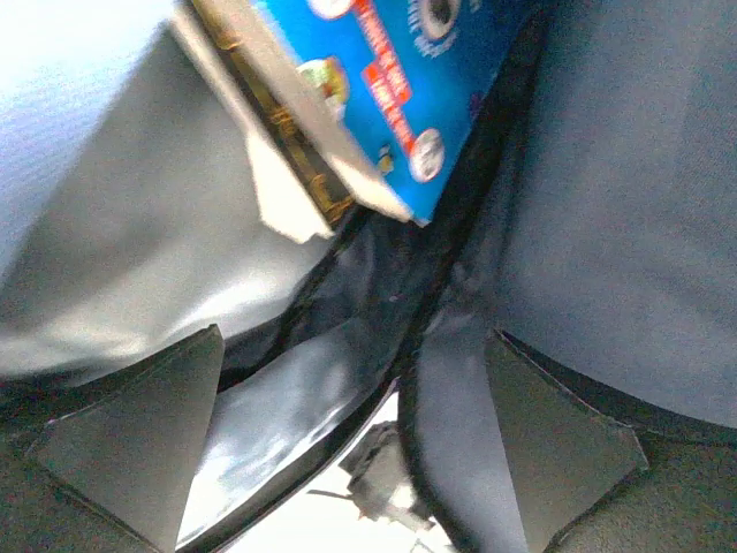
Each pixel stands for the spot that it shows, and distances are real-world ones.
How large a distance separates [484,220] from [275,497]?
0.581 feet

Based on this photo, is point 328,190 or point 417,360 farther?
point 417,360

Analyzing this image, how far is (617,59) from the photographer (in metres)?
0.169

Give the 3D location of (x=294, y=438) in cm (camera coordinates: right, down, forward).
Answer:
(-3.6, 7.1, 20.5)

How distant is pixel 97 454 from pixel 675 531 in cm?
9.4

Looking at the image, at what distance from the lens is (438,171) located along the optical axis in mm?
211

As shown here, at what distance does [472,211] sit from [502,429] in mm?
165

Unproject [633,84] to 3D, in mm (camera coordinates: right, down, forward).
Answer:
(97, -73, 165)

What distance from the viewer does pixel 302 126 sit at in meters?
0.170

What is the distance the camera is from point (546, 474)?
0.098m

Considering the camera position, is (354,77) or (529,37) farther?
(529,37)

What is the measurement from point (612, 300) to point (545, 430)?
96 millimetres

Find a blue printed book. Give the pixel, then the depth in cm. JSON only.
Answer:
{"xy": [403, 81], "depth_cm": 17.1}

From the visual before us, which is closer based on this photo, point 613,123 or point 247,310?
point 613,123

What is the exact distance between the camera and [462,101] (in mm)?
207

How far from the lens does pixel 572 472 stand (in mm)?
85

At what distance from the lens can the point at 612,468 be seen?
7.1 centimetres

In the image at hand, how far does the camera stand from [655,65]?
6.31 inches
